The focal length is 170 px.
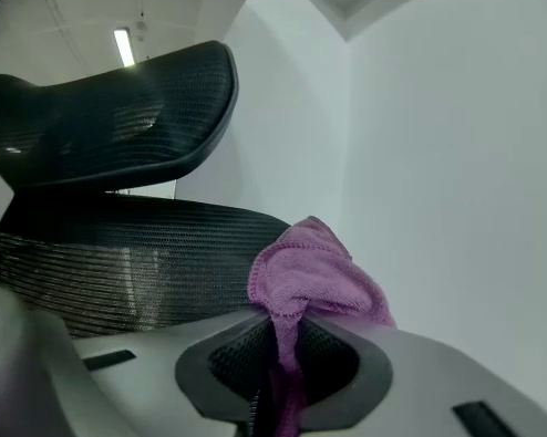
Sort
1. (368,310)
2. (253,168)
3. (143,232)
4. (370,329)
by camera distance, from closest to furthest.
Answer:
(370,329)
(368,310)
(143,232)
(253,168)

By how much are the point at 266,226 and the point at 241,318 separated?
73 mm

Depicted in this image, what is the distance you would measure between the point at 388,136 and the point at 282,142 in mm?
118

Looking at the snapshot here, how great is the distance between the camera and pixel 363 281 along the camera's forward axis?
91mm

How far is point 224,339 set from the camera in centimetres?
6.0

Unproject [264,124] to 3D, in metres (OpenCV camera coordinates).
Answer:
(-0.011, -0.097, 0.160)

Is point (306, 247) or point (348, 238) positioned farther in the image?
point (348, 238)

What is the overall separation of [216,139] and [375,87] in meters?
0.223

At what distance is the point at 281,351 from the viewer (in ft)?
0.289

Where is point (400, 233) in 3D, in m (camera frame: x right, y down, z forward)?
(0.119, 0.014, 0.131)

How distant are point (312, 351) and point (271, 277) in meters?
0.050

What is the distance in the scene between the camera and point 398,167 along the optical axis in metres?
0.138

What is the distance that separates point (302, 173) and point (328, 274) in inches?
4.72

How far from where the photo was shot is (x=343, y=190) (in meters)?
0.200

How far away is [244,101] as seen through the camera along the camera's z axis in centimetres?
15.0

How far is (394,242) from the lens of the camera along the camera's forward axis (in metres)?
0.135

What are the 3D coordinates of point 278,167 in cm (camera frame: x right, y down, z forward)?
(0.5, -5.3, 17.0)

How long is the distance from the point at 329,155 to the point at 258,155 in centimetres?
9.0

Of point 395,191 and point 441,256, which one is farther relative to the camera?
point 395,191

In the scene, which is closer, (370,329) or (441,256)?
(370,329)

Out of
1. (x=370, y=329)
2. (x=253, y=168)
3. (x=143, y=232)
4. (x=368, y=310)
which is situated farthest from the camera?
(x=253, y=168)

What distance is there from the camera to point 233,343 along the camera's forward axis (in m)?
0.062

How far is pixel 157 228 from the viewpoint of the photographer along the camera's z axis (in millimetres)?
113
